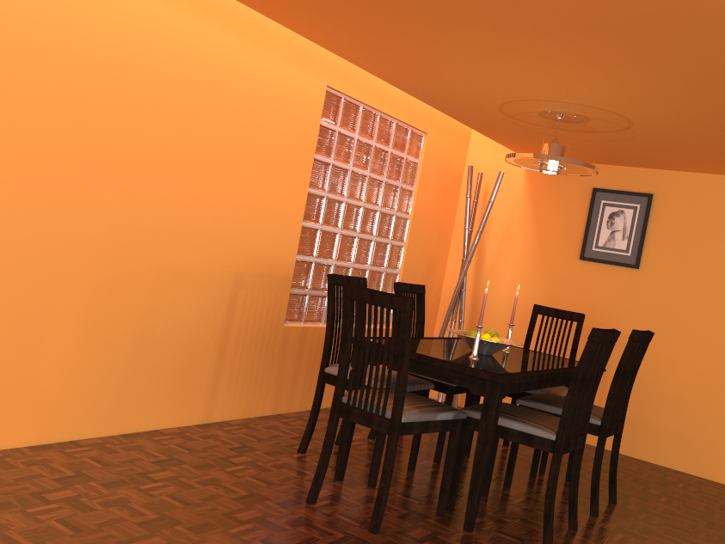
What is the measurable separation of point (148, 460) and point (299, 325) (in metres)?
1.34

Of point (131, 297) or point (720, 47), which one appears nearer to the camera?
point (720, 47)

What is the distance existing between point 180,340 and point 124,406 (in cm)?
37

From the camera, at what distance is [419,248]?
16.2ft

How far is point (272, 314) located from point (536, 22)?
6.58ft

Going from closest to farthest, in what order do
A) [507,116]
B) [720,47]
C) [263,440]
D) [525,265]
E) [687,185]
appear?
[720,47], [263,440], [507,116], [687,185], [525,265]

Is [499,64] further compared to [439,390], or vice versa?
[439,390]

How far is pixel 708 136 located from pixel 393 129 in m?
1.72

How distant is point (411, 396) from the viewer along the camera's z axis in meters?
2.85

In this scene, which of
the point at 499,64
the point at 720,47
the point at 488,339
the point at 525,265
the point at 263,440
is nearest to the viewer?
the point at 720,47

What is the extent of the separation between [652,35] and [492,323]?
117 inches

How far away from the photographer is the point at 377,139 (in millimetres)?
4344

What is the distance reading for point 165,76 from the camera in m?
3.02

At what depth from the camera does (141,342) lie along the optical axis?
10.3ft

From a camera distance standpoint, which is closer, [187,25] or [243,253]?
[187,25]

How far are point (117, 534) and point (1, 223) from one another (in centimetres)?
111

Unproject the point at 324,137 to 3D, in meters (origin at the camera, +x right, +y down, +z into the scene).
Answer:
(-0.20, -0.70, 3.96)

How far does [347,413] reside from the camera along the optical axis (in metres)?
2.69

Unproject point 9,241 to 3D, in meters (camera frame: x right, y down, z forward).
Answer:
(-1.20, -0.10, 2.59)

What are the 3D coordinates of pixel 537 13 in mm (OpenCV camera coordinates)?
(521, -773, 2286)

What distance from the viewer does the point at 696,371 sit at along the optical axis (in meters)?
4.38

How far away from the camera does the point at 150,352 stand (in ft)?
10.5

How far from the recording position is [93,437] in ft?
9.89
